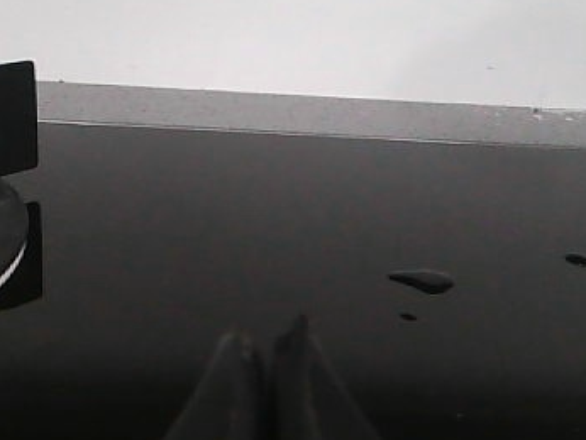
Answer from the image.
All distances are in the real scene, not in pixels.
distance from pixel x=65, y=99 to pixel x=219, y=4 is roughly 0.115 m
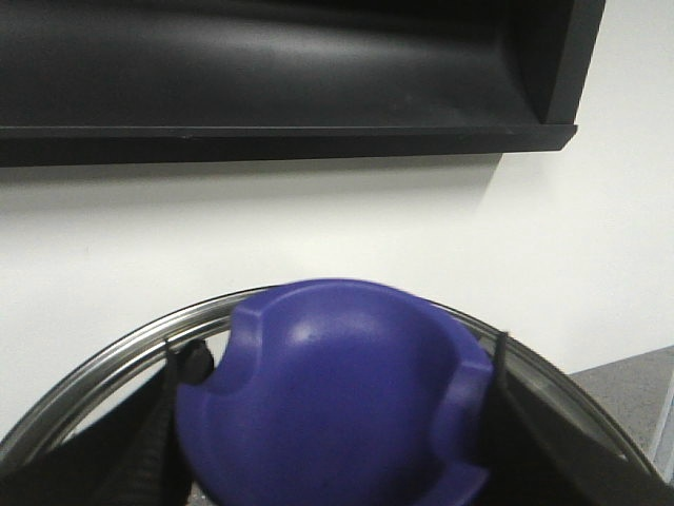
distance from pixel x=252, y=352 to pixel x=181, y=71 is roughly 0.263 m
